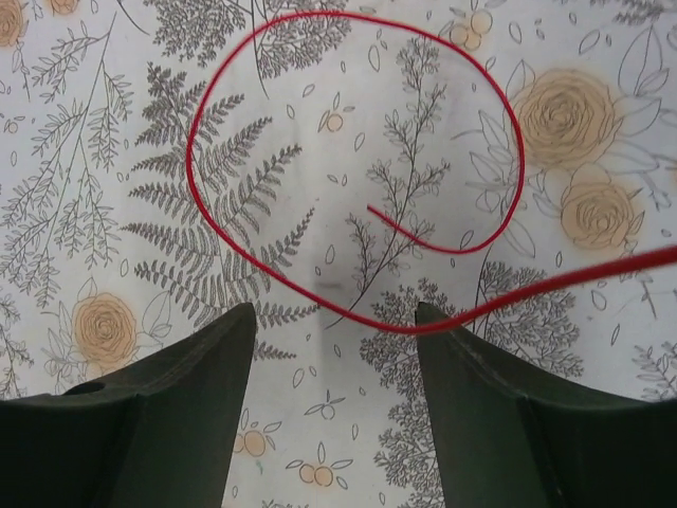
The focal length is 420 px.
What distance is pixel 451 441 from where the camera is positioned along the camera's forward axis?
0.337ft

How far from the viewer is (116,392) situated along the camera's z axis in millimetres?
69

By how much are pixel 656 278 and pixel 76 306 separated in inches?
10.68

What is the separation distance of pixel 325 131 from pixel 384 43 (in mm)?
45

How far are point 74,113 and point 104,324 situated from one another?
0.363ft

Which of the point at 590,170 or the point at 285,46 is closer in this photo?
the point at 590,170

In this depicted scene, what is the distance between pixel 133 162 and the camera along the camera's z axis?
20.8cm

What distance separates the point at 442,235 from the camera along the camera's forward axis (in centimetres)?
17.7

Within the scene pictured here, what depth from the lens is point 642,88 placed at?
0.158 m

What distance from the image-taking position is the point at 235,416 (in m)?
0.121

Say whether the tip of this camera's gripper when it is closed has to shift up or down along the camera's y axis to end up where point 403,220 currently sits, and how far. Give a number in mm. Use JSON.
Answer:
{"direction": "up", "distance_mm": 36}

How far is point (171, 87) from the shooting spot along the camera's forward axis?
0.201 meters

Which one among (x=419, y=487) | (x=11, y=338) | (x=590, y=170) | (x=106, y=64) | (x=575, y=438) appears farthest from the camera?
(x=11, y=338)

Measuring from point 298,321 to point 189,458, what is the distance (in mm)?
110

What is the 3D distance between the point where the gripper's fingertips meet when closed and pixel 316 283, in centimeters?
4.3

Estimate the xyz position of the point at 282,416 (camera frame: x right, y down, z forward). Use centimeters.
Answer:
(-2.7, 7.5, 19.7)

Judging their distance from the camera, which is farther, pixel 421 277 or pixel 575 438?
pixel 421 277

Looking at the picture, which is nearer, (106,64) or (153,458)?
(153,458)

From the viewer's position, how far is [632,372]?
0.164m

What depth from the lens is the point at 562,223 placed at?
167mm

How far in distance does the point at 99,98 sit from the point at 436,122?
0.169m

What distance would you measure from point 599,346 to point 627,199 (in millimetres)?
59

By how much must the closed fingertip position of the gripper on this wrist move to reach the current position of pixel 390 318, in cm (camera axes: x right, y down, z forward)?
(2.4, 0.7, 3.5)

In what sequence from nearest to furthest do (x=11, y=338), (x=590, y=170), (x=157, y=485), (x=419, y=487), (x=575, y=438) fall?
(x=575, y=438)
(x=157, y=485)
(x=590, y=170)
(x=419, y=487)
(x=11, y=338)

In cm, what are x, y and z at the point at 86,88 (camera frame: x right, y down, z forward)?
(-13.0, -8.8, 21.1)

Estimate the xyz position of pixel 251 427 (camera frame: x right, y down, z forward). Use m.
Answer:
(-0.043, 0.082, 0.201)

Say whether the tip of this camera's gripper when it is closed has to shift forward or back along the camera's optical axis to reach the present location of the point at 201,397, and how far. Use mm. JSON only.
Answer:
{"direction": "back", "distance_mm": 58}
